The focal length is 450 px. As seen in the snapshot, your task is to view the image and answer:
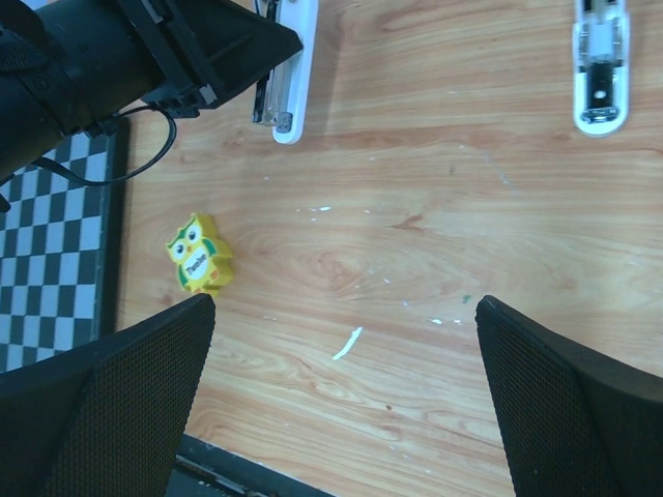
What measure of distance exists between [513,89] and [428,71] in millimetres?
65

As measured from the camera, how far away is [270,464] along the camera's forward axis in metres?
0.359

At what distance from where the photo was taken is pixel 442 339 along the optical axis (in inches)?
11.51

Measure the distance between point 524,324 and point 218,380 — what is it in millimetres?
339

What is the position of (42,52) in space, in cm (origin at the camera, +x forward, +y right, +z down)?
(21.6, -13.5, -9.2)

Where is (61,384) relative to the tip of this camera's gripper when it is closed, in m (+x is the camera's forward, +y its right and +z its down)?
(-0.071, -0.050, 0.004)

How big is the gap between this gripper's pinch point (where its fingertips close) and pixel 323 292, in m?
0.200

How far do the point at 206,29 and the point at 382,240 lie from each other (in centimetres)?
17.5

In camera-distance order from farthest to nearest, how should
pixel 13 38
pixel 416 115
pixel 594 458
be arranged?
pixel 416 115, pixel 13 38, pixel 594 458

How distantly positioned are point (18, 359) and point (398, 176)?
0.515m

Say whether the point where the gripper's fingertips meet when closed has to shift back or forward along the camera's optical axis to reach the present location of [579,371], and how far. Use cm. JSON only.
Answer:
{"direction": "back", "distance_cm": 6.7}

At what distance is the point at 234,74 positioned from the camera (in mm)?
275

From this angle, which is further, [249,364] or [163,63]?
[249,364]

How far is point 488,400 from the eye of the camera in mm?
272

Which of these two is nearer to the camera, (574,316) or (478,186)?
(574,316)

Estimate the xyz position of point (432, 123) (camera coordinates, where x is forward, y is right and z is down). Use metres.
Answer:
(0.312, 0.072, -0.089)

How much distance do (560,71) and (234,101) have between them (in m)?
0.284

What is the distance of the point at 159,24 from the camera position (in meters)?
0.236

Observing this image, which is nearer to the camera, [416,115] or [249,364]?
[416,115]

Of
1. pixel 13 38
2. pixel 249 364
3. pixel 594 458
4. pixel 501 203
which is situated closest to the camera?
pixel 594 458

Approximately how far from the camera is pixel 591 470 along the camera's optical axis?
73mm

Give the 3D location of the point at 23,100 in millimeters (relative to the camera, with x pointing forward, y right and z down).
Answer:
(214, -142, -68)

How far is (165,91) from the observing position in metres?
0.257

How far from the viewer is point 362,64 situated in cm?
35.0

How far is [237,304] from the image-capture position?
39.6cm

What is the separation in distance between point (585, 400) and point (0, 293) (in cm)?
69.9

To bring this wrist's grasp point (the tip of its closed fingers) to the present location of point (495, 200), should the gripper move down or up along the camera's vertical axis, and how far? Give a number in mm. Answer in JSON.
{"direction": "up", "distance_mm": 50}
